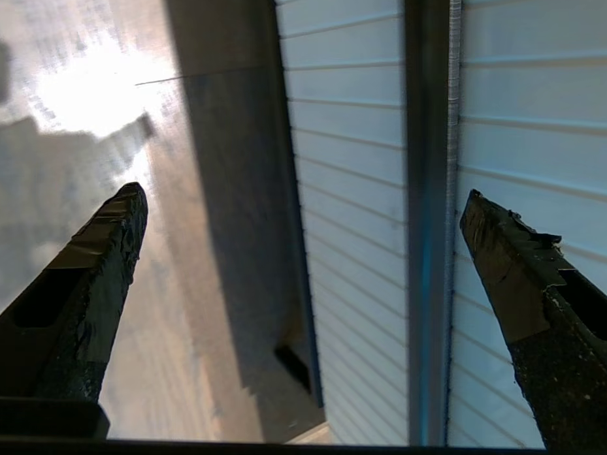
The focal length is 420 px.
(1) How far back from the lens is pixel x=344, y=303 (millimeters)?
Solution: around 317 millimeters
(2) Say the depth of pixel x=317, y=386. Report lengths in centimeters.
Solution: around 42.3 centimeters
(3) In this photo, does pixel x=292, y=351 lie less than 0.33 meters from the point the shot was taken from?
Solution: no
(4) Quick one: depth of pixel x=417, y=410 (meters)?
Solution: around 0.247 meters
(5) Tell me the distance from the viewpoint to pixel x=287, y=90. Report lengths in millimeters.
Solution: around 308 millimeters
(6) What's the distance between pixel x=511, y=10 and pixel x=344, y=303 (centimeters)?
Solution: around 21.6 centimeters
